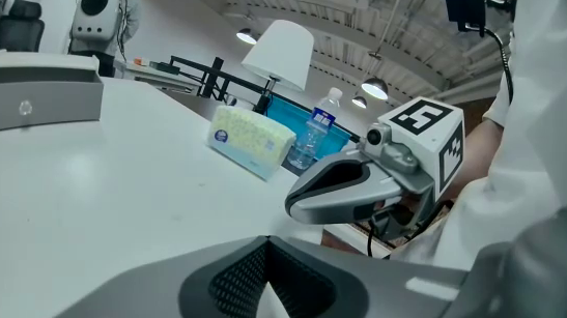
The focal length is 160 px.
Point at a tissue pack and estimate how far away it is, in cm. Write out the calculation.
Pixel: (245, 136)
Opposite edges: (213, 116), (283, 158)
Size in pixels = sqrt((283 - 213)^2 + (158 - 116)^2) = 82 px
True size: about 14.0 cm
Depth = focal length * true size / size in pixels = 160 * 14.0 / 82 = 27.3 cm
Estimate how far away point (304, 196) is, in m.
0.13
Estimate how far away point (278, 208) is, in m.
0.21
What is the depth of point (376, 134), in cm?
14.6
